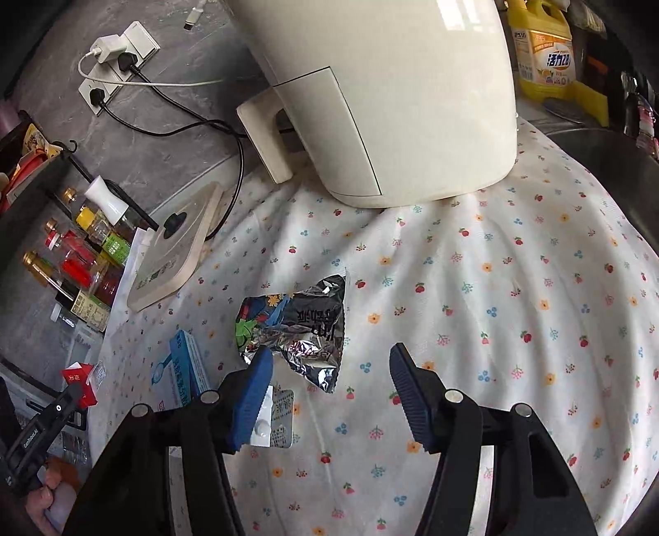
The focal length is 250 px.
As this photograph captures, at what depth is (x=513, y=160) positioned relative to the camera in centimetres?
16.6

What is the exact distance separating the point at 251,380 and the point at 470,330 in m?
0.12

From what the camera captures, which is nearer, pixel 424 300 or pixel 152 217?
pixel 424 300

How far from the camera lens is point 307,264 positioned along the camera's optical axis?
0.22m

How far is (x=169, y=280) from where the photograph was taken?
0.26 meters

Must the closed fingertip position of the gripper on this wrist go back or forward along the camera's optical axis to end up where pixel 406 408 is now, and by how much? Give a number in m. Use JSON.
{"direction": "back", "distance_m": 0.043}

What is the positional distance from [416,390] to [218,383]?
16.8 cm

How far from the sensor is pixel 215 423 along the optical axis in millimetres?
66

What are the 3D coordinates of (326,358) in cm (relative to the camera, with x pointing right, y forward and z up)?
(-0.2, 14.5, -4.5)

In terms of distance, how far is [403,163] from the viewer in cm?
16.5

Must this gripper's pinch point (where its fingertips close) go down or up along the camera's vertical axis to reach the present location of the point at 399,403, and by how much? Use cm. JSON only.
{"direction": "down", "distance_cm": 3.3}

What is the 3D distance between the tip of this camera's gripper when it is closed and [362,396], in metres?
0.04

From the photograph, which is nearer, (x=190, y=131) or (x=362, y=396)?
(x=362, y=396)

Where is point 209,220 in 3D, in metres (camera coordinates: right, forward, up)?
(-0.172, 0.326, 0.088)

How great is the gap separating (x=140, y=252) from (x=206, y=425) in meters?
0.47

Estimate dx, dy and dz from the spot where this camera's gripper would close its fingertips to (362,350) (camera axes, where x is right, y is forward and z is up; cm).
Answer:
(2.0, 2.8, -0.7)

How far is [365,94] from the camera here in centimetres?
12.4

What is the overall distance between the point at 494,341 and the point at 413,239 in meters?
0.10

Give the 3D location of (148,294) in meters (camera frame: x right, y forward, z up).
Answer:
(-0.245, 0.278, -0.016)

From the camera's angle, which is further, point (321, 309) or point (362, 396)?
point (321, 309)

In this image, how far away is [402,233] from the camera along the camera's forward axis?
0.20 m

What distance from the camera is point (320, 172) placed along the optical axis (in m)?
0.21

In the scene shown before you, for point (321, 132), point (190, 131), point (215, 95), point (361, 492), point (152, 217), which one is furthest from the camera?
point (152, 217)

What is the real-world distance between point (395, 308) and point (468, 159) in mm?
128

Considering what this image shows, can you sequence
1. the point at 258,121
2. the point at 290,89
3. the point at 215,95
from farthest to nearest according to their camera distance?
the point at 215,95 → the point at 258,121 → the point at 290,89

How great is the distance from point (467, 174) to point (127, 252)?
1.761ft

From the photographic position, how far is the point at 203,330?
9.02 inches
